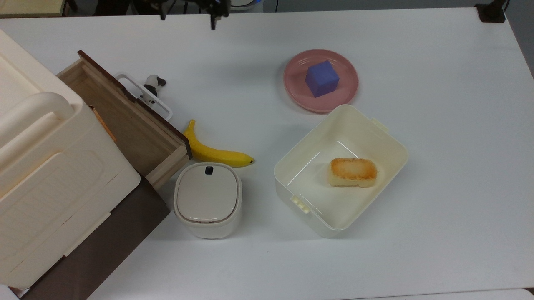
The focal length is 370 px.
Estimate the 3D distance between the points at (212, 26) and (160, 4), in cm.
9.4
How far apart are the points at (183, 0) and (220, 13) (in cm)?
6.4
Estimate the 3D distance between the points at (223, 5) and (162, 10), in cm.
12.1
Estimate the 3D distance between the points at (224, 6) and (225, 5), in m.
0.004
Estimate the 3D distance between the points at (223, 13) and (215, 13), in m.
0.015
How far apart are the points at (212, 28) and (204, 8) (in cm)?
5.8
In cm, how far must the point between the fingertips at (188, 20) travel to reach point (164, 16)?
4.4
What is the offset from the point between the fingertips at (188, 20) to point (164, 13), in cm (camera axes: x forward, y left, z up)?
-1.0, 4.2, 0.9
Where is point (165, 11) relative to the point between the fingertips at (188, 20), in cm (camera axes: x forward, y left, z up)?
-0.4, 4.1, 1.5
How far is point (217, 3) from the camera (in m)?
0.644
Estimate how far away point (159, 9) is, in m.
0.653
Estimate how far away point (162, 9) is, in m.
0.660
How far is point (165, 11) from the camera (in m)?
0.678
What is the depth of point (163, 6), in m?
0.661
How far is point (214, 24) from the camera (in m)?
0.671
